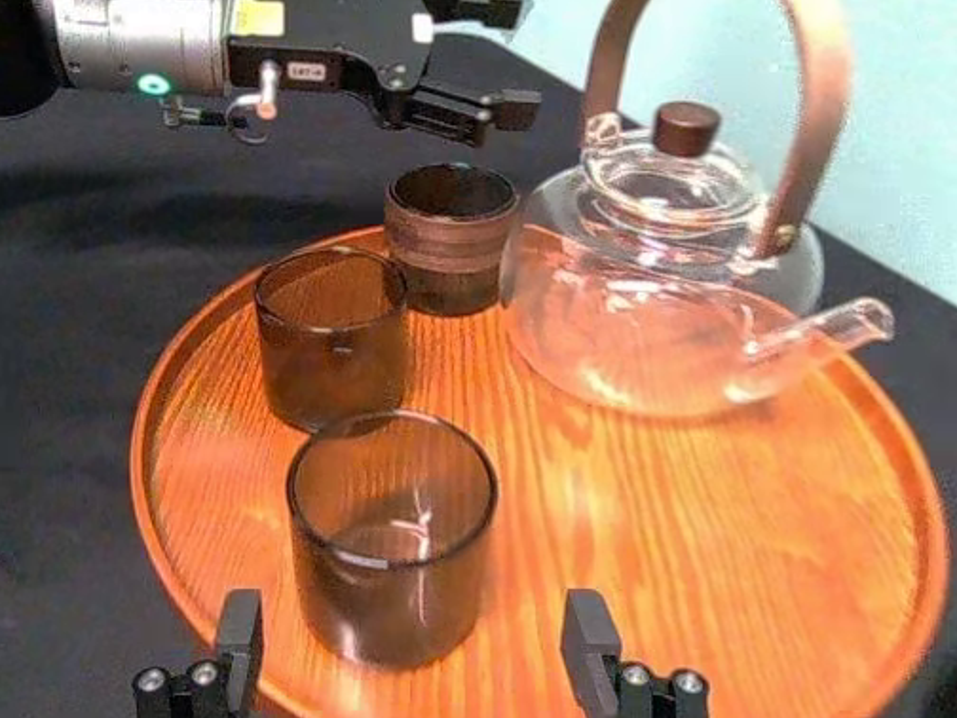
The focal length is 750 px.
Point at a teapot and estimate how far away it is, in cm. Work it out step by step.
Position in the image: (659, 280)
Edge pixels: (525, 204), (829, 156)
Apparent size = √((829 - 525)² + (204 - 156)²) = 308 px
Actual size ≈ 13.0 cm
Depth = focal length × actual size / apparent size = 750 × 13.0 / 308 = 31.7 cm
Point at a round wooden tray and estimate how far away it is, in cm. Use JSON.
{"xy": [766, 547], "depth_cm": 28.2}
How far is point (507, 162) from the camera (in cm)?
57.3
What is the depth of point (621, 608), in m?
0.262
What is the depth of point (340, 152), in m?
0.585
